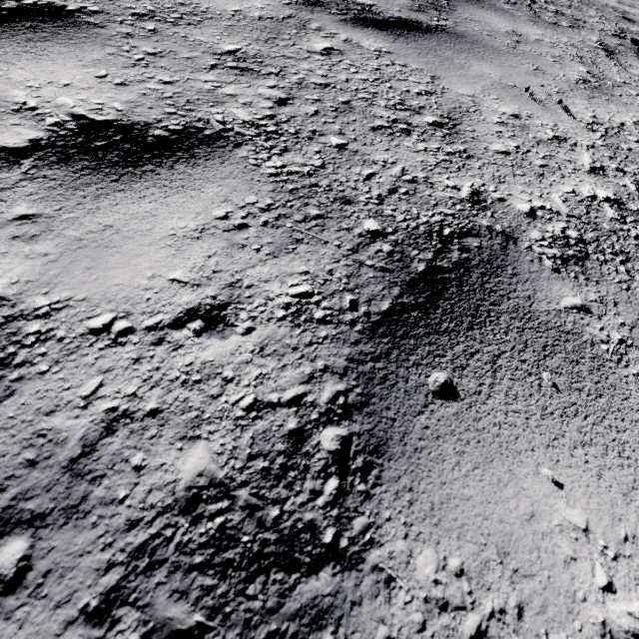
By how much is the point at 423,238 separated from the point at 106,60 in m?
1.54

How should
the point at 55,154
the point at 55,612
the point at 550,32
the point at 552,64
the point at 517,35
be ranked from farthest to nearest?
the point at 550,32, the point at 517,35, the point at 552,64, the point at 55,154, the point at 55,612

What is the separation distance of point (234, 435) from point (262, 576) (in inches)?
9.5

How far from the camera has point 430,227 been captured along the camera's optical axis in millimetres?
1144

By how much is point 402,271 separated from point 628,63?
4.17 metres

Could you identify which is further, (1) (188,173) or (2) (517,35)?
(2) (517,35)

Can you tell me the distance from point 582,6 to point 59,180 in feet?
21.5

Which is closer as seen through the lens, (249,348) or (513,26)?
(249,348)

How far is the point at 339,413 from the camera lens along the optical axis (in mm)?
719

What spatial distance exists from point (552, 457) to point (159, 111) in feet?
5.55

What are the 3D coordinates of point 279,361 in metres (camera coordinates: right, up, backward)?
(-0.10, -0.10, -0.76)

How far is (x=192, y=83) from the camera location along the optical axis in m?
1.39

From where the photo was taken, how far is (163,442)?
625mm

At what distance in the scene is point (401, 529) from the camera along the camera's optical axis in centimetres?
62

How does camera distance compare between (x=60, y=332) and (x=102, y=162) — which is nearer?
(x=60, y=332)

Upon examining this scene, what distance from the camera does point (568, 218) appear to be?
135 centimetres

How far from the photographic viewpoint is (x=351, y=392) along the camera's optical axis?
75 cm

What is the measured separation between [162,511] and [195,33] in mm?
2160

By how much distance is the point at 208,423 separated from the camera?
658 millimetres

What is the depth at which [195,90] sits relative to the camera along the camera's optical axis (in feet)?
4.47

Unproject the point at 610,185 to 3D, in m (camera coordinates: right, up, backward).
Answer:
(1.45, 0.67, -1.59)

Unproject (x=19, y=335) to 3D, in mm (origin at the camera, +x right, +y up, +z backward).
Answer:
(-644, -35, -686)

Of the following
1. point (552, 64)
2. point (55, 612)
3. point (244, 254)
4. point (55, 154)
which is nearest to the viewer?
point (55, 612)
